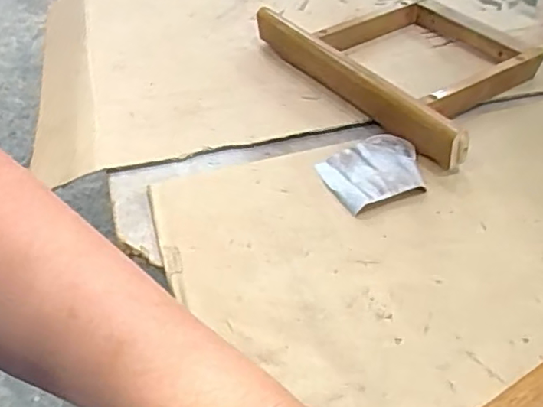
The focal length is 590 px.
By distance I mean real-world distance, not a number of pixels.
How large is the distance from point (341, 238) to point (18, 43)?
2.322 metres

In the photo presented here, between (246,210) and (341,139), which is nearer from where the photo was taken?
(246,210)

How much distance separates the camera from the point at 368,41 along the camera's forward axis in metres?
1.094

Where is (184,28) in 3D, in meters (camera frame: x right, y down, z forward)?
(-0.181, -0.363, 1.217)

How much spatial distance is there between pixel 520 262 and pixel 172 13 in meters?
0.907

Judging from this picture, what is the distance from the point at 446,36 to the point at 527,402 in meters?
0.923

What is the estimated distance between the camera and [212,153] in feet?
2.900

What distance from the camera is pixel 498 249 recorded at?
72.1 centimetres

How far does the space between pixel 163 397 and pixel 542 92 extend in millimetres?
904

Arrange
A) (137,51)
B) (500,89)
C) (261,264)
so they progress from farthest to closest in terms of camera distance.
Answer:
1. (137,51)
2. (500,89)
3. (261,264)

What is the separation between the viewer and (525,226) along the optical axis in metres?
0.745

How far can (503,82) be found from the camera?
0.937 meters

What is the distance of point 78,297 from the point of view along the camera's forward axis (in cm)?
24.5

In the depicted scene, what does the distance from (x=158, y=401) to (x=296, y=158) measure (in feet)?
2.149

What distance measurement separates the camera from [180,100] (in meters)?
1.002

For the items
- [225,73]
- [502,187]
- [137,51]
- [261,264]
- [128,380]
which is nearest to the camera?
[128,380]

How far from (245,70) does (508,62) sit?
1.464 feet

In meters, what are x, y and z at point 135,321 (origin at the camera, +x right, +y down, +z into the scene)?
(-0.057, 0.049, 0.243)

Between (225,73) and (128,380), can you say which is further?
(225,73)

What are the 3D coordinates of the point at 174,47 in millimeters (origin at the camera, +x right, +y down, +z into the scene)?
(-194, -312, 1170)

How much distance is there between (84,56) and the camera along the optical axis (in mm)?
1185

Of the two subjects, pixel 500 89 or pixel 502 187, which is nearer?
pixel 502 187

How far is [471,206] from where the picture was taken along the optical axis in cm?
77.2
